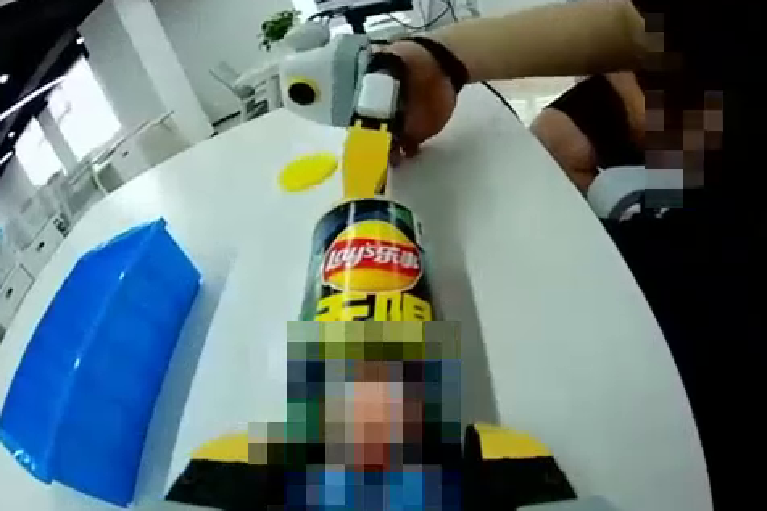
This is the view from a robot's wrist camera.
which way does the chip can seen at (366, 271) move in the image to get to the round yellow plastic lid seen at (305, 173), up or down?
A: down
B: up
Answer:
B
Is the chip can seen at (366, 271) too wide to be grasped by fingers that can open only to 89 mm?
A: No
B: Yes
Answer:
A
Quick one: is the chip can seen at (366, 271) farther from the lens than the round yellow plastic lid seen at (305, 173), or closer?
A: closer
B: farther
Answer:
A
